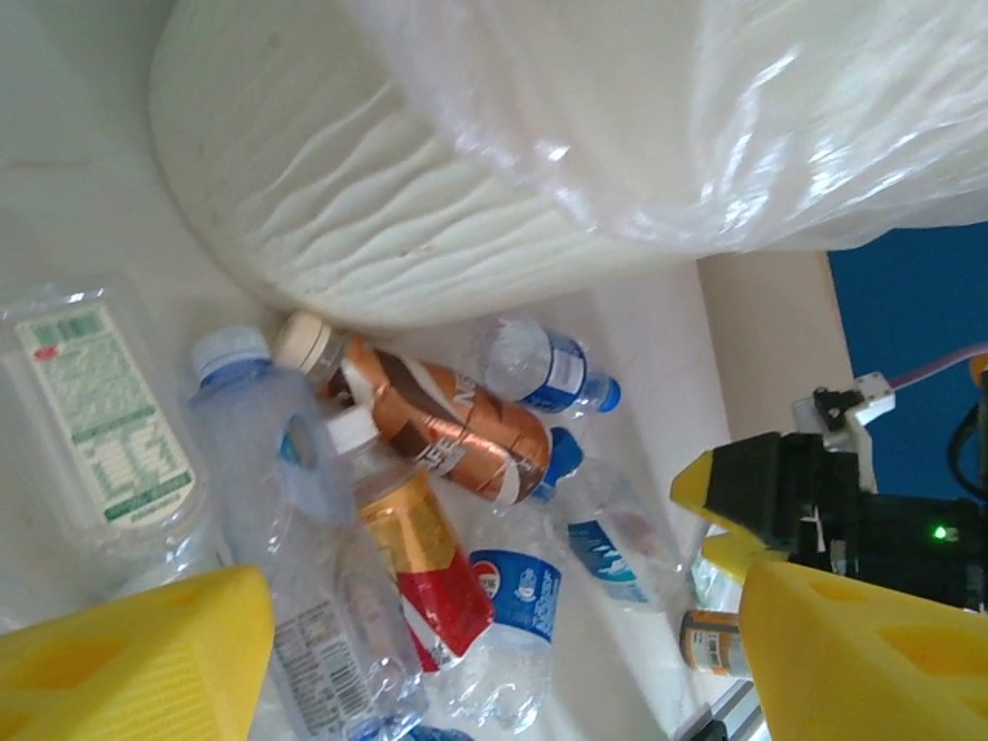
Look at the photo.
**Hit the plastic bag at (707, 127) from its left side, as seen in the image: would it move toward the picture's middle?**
no

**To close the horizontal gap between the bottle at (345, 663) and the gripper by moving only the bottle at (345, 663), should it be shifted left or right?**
right

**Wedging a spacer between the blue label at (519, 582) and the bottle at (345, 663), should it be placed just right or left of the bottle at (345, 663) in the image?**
right

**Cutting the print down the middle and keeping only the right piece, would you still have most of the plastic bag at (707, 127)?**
yes

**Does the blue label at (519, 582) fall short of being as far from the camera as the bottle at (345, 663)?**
no

